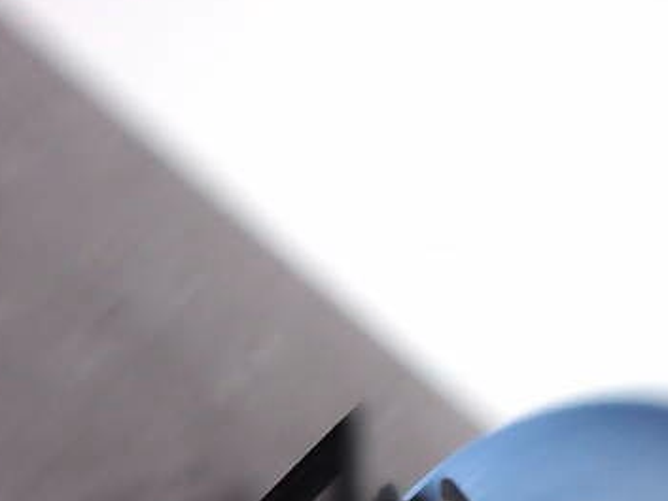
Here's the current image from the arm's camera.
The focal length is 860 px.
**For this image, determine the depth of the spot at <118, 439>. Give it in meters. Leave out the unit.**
0.373

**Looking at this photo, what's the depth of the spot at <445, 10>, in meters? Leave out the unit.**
0.686

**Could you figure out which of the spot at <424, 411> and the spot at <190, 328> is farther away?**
spot at <424, 411>

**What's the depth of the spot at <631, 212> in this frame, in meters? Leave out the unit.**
0.697

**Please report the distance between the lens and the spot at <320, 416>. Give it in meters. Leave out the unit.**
0.514

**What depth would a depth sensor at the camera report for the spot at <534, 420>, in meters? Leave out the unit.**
0.421

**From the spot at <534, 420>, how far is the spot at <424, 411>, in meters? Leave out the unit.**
0.260

